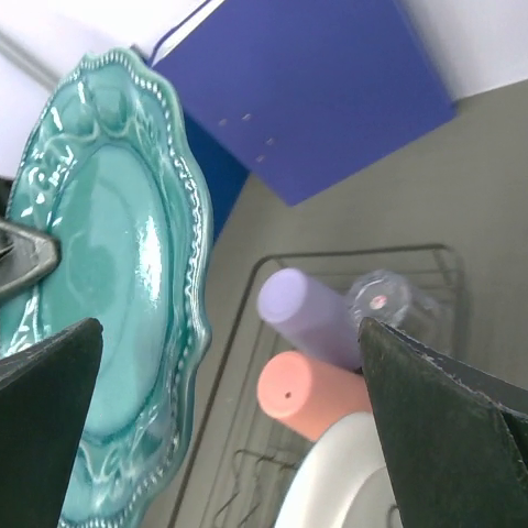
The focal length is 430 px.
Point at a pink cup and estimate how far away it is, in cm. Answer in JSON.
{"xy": [305, 393], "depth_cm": 35.9}
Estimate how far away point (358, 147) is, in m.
0.631
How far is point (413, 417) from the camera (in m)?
0.103
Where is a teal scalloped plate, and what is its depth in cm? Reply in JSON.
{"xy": [110, 180], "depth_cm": 20.1}
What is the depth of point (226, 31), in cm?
50.4
